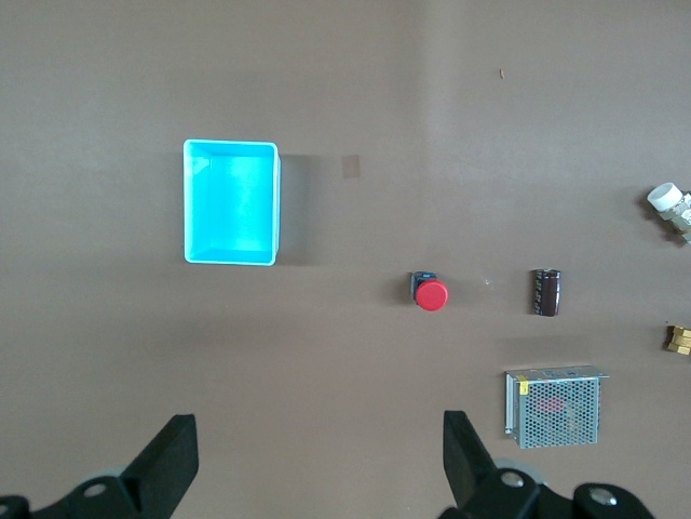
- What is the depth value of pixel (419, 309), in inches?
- Approximately 23.0in
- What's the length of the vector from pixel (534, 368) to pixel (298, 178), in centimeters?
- Approximately 42.8cm
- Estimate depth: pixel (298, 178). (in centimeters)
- Approximately 55.8cm
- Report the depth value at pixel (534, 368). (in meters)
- Approximately 0.599m
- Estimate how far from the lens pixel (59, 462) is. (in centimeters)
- Approximately 61.0cm
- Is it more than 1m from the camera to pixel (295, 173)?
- Nope
